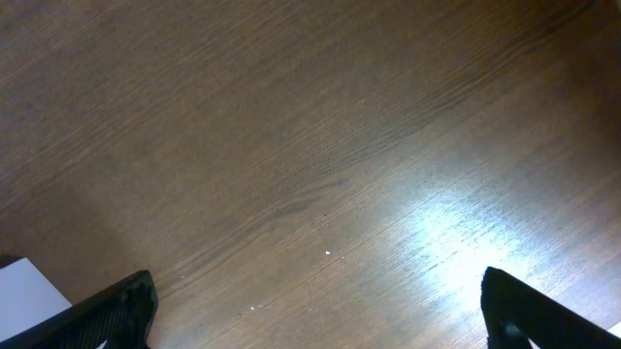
Question: What is the distance between the camera and the point at (254, 54)?
Answer: Depth: 32.6 cm.

Question: Estimate depth: the point at (575, 113).
Answer: 36.7 cm from the camera.

Question: Camera distance of the point at (226, 88)?
Answer: Maybe 32.7 cm.

Question: What depth would a depth sensor at the camera report for the point at (382, 233)?
Answer: About 36.4 cm.

Question: Can you measure the point at (226, 88) to the point at (254, 54)?
Answer: I get 4.6 cm.

Question: Is the point at (87, 27) less than 60 cm out from the lens?
Answer: yes

